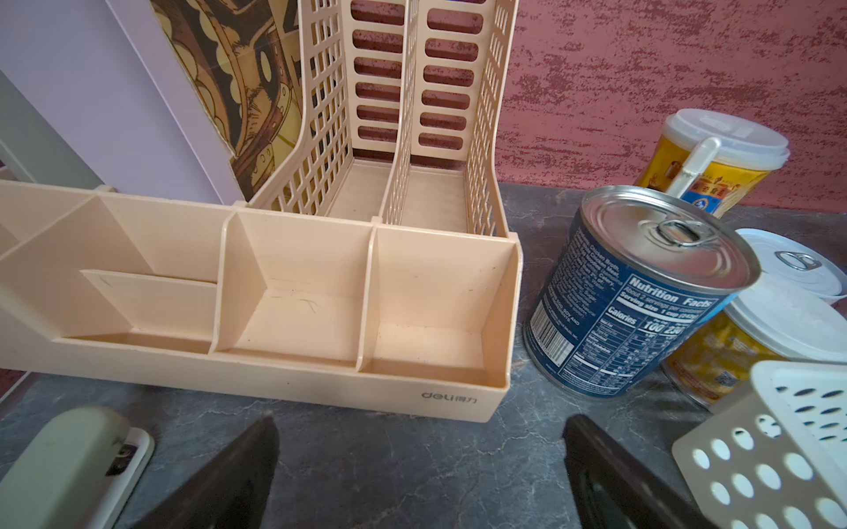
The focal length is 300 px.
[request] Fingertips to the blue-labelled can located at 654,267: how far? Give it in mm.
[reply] about 130 mm
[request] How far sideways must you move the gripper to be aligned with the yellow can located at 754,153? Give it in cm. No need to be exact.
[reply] right 19 cm
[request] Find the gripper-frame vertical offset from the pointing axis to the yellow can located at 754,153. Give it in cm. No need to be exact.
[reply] up 6 cm
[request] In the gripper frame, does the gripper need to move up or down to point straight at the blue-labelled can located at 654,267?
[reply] up
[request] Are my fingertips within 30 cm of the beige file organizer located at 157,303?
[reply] yes
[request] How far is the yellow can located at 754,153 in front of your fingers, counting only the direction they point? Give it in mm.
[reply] about 119 mm
